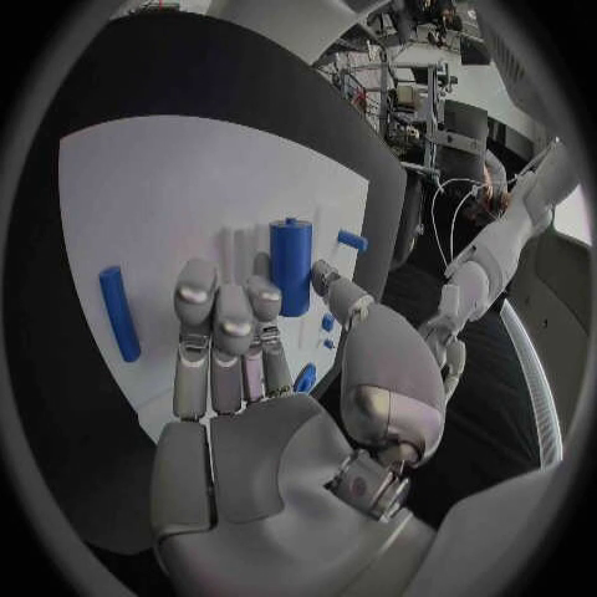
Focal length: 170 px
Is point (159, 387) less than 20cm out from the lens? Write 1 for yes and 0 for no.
1
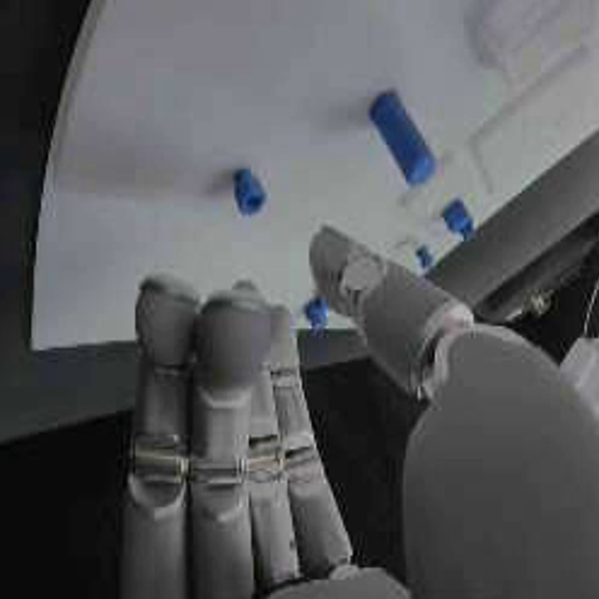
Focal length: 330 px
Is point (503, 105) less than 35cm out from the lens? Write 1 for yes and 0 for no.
1
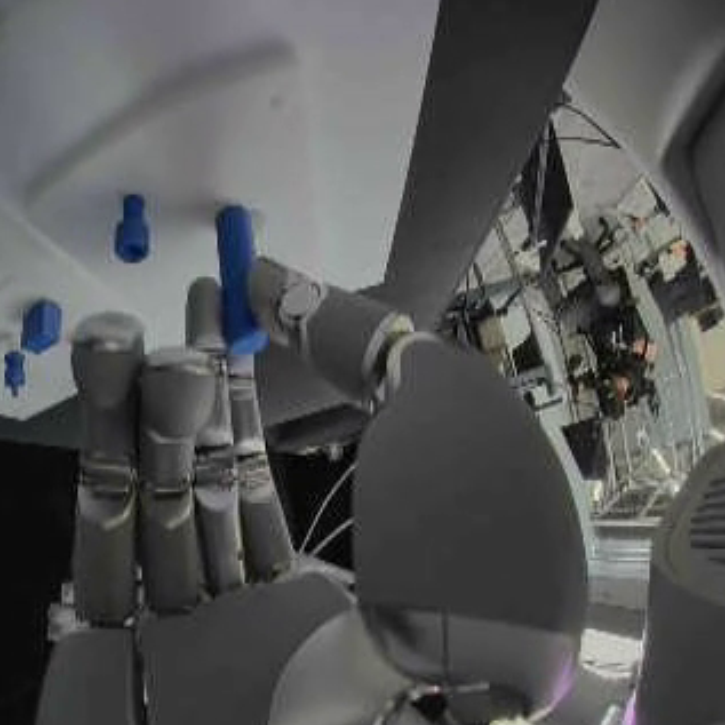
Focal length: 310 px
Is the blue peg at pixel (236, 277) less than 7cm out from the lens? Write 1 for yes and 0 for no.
0
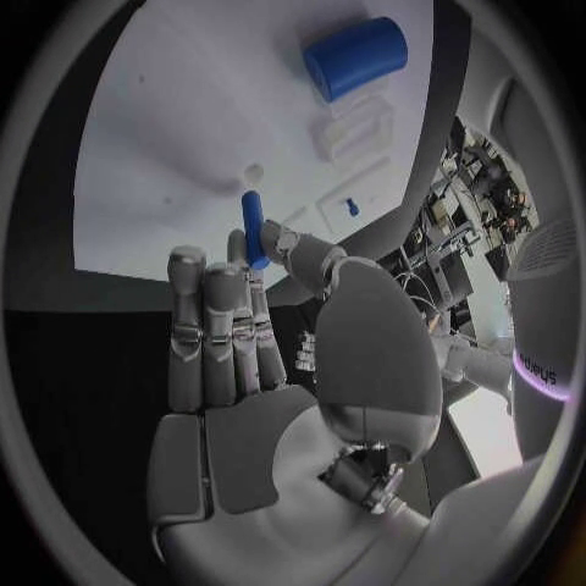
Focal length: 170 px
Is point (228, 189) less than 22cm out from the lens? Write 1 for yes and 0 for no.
1
